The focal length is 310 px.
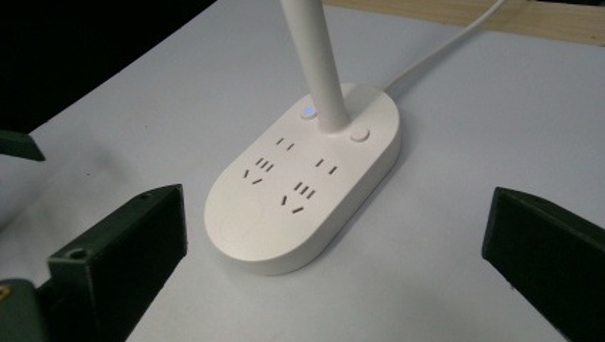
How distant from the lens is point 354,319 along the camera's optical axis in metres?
0.189

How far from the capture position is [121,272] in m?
0.065

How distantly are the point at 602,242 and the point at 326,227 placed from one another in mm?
152

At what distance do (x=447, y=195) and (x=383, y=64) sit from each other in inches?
6.46

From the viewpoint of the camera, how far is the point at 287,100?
32.9 cm

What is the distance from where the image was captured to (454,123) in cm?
25.3

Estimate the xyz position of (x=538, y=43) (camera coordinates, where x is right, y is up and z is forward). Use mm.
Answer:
(213, 115, 277)

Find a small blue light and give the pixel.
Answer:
[307,111]

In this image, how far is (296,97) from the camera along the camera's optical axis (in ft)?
1.076

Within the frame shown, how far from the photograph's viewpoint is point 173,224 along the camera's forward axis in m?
0.085

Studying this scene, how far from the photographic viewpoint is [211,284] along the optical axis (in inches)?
9.05

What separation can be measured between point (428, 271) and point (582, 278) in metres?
0.136

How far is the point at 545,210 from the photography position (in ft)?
0.240

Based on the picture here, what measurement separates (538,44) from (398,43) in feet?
0.408

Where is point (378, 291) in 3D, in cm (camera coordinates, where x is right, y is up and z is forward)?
(4.8, -7.6, 19.5)

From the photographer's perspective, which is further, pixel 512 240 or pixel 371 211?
pixel 371 211

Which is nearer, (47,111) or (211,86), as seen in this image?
(211,86)
